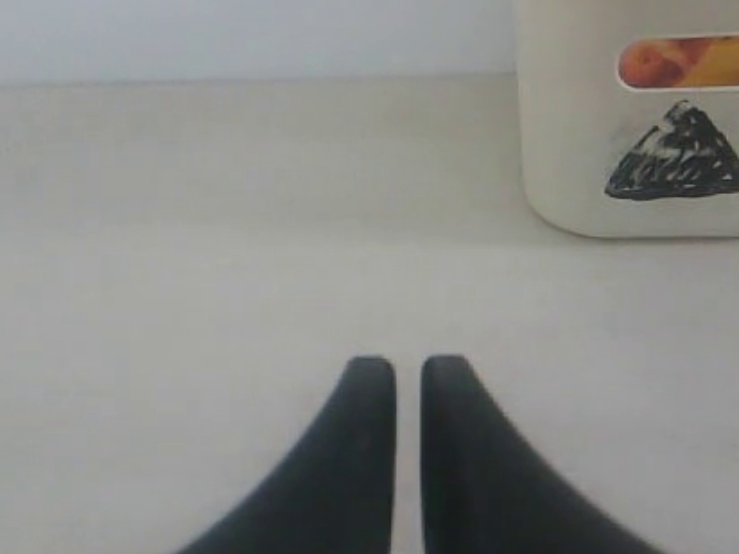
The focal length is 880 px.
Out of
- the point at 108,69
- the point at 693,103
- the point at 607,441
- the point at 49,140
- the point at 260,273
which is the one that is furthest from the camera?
the point at 108,69

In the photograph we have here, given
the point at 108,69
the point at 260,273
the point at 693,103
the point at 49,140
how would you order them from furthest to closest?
the point at 108,69, the point at 49,140, the point at 260,273, the point at 693,103

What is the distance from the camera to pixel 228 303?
463mm

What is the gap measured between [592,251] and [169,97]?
1.224 feet

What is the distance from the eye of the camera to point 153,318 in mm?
459

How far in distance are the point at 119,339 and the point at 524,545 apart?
39.9 centimetres

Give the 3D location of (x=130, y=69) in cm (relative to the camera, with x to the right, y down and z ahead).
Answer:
(-19.0, -16.6, 70.5)

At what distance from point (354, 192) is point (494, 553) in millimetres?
482

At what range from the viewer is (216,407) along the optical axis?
40.1 centimetres

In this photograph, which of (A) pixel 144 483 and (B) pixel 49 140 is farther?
(B) pixel 49 140

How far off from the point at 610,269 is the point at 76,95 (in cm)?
45.5

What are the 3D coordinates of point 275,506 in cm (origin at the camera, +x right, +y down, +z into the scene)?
(-0.8, 2.0, 8.0)

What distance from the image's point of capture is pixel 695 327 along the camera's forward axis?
417 millimetres

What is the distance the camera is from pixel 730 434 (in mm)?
361

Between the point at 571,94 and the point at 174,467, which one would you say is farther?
the point at 571,94

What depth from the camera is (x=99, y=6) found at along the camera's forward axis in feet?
2.215

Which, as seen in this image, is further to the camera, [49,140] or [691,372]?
[49,140]

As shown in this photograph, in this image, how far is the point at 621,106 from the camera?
1.377 ft

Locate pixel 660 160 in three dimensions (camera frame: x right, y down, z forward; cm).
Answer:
(14.9, -5.9, 44.1)

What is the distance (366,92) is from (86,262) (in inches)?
10.38

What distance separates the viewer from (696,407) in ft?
1.230

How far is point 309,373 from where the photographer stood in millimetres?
413

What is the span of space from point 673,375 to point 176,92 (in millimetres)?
458
